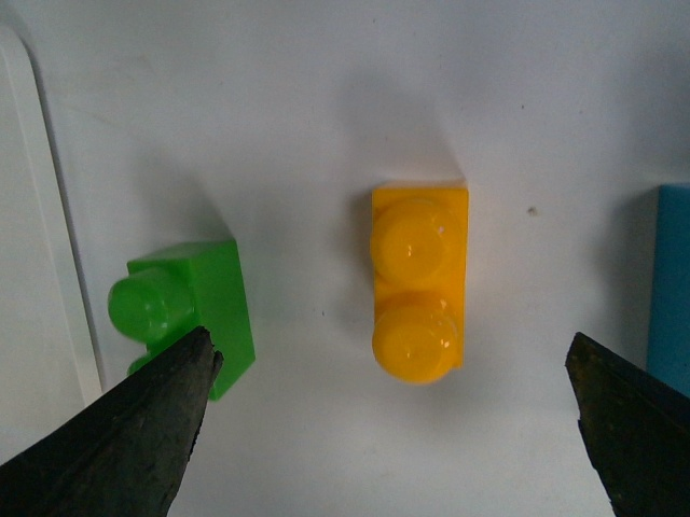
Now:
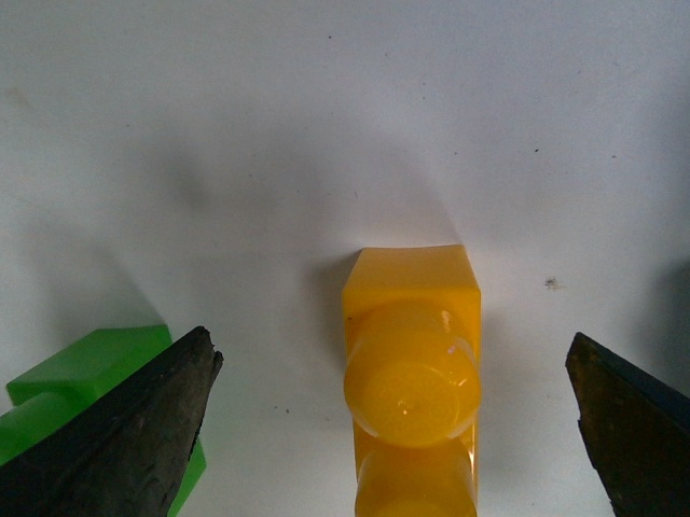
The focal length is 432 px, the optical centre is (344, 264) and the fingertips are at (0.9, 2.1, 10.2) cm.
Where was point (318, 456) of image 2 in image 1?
[346, 353]
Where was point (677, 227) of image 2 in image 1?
[628, 169]
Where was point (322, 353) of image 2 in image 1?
[354, 266]
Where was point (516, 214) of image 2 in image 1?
[506, 156]
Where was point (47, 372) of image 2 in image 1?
[154, 257]
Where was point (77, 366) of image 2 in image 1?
[174, 255]
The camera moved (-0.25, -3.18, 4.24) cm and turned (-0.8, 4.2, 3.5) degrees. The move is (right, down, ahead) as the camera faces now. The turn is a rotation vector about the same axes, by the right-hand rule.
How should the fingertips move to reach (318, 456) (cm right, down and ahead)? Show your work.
Match in image 1: (346, 353)
Lens distortion: small
Without the rotation = (346, 353) rotated by (0.8, -4.2, -3.5) degrees = (320, 348)
Shift in y = 348 - 456 = -108 px
Pixels from centre = 348 - 264 = 84 px
Depth = (focal length * move down - pixels from centre * move ahead) / shift = (432 * (-3.18) - 84 * 4.24) / (-108) = (-1373.76 - 356.16) / (-108) = -1729.92 / (-108) = 16.0 cm
Right of the camera = (x - centre x) * depth / focal length = (318 - 344) * 16.0 / 432 = -1.0 cm
Down from the camera = (y - centre y) * depth / focal length = (456 - 264) * 16.0 / 432 = 7.1 cm
From the fingertips = (right, down, depth) - fingertips = (-1.0, 7.1, 16.0) - (0.9, 2.1, 10.2) = (-1.9, 5.0, 5.8) cm
If I closed now, would that point be between the fingertips? no
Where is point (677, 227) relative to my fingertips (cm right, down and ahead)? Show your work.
Match in image 1: (628, 169)
Lens distortion: small
Without the rotation = (628, 169) rotated by (0.8, -4.2, -3.5) degrees = (579, 151)
Shift in x = 579 - 677 = -98 px
Pixels from centre = 579 - 344 = 235 px
Depth = (focal length * move right - pixels from centre * move ahead) / shift = (432 * (-0.25) - 235 * 4.24) / (-98) = (-108 - 996.4) / (-98) = -1104.4 / (-98) = 11.3 cm
Right of the camera = (x - centre x) * depth / focal length = (677 - 344) * 11.3 / 432 = 8.7 cm
Down from the camera = (y - centre y) * depth / focal length = (227 - 264) * 11.3 / 432 = -1.0 cm
From the fingertips = (right, down, depth) - fingertips = (8.7, -1.0, 11.3) - (0.9, 2.1, 10.2) = (7.8, -3.1, 1.1) cm
If I closed now, would that point be between the fingertips? no
